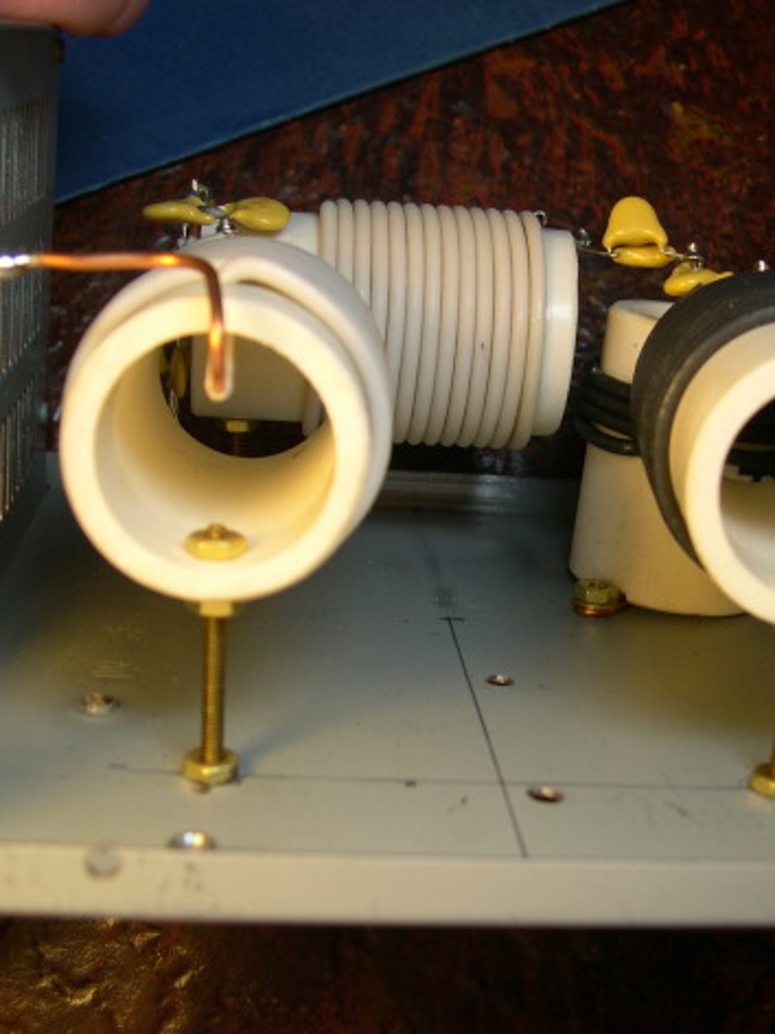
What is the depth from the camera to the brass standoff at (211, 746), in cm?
18.2
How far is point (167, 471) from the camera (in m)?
0.18
